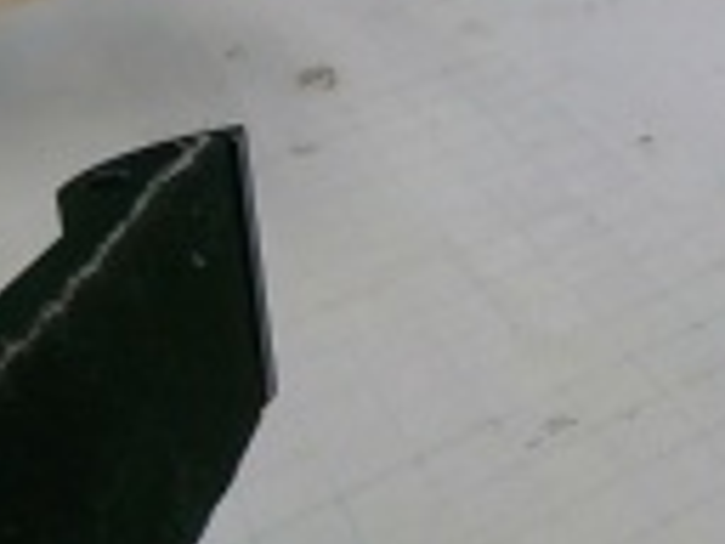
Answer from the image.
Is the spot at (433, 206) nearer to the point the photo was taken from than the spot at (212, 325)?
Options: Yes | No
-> No
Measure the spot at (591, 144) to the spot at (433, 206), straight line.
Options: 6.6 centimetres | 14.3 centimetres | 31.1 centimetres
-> 6.6 centimetres
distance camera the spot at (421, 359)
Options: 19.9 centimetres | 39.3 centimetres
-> 39.3 centimetres
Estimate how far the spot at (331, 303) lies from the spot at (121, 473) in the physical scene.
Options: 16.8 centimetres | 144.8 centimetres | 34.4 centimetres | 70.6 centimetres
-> 34.4 centimetres
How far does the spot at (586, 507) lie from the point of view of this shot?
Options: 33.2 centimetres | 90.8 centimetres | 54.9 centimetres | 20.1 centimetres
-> 33.2 centimetres
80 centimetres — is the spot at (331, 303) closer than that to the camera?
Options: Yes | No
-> Yes
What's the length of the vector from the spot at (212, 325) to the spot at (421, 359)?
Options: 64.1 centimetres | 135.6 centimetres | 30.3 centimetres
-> 30.3 centimetres
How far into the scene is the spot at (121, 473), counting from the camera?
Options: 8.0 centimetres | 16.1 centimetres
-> 8.0 centimetres
